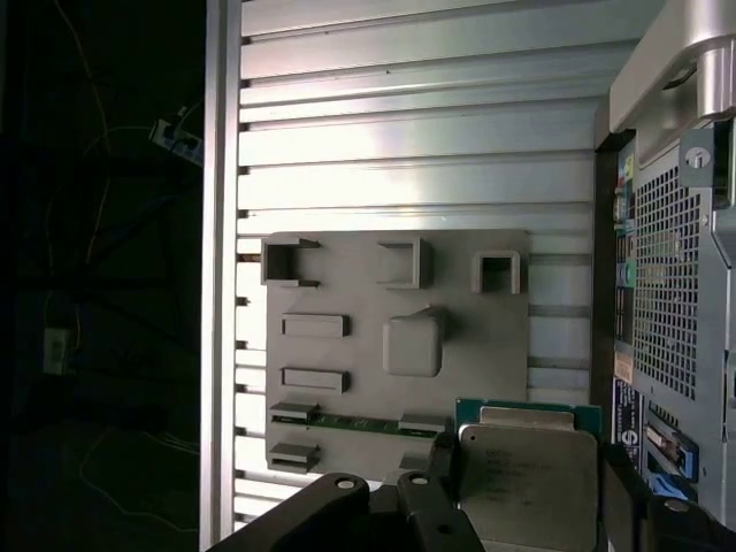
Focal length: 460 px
The surface at column 595, row 429 is at a depth of 16.3 cm.
The distance of the surface at column 211, row 404 from the surface at column 116, row 280 is about 118.9 cm.
The surface at column 474, row 510 has a depth from the camera of 15.7 cm.
A straight line from the surface at column 595, row 429 to the surface at column 175, row 211 would be 138.8 cm long.
The distance from the camera to the surface at column 211, row 404 is 41.5 cm.
Ranking the surface at column 116, row 280 and the surface at column 717, row 319 by depth, the farther comes out as the surface at column 116, row 280.
